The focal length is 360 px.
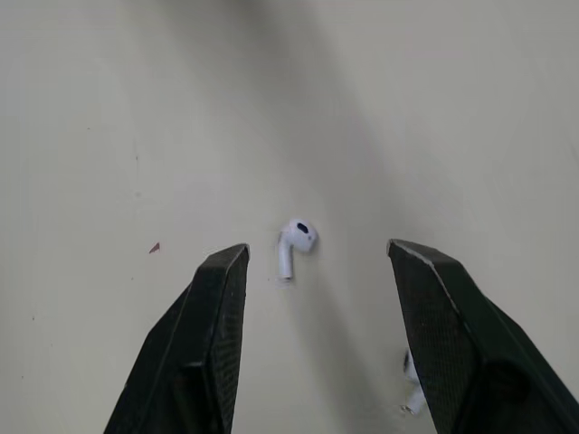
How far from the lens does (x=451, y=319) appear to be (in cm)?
6.6

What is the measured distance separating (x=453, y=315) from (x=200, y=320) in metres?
0.047

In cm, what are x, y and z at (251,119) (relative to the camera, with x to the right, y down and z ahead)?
(-1.8, -4.7, 16.8)

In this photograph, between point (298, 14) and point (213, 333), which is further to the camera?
point (298, 14)

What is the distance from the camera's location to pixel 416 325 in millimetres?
83

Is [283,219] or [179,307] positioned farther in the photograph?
[283,219]

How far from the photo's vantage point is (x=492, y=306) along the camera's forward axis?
6.6 cm

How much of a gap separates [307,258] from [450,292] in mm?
93

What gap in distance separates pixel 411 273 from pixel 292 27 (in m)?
0.141

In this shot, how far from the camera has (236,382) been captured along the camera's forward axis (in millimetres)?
77

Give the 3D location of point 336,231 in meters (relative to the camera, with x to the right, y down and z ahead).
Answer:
(0.021, 0.006, 0.158)

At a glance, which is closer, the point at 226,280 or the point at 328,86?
the point at 226,280

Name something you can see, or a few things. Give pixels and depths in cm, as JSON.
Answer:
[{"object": "earbud", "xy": [297, 237], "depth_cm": 15.9}]

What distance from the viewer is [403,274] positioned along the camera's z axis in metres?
0.094

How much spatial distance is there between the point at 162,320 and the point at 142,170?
0.114 metres

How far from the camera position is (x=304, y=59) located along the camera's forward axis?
17.0cm

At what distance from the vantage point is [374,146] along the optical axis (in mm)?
163

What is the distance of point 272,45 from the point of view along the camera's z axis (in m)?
0.173
